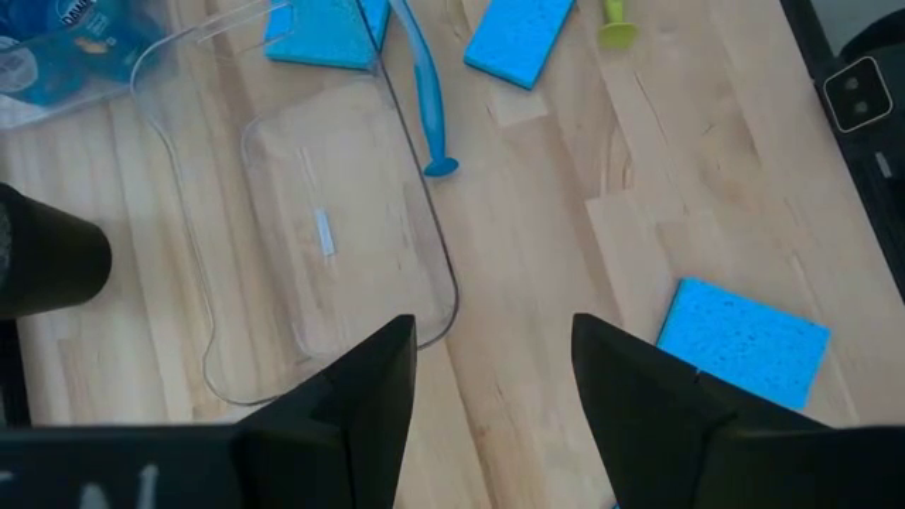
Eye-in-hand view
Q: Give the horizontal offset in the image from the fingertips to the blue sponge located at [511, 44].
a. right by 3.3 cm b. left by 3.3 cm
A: a.
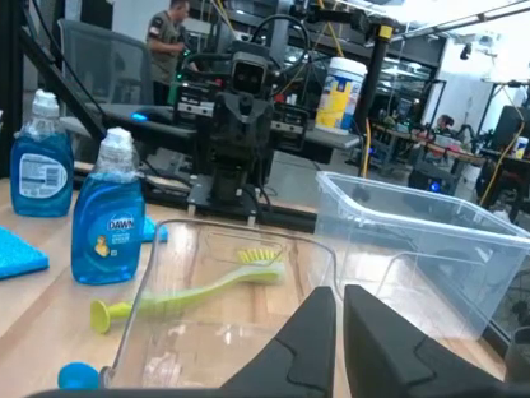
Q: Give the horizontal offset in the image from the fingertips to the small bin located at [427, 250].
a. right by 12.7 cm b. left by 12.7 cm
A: a.
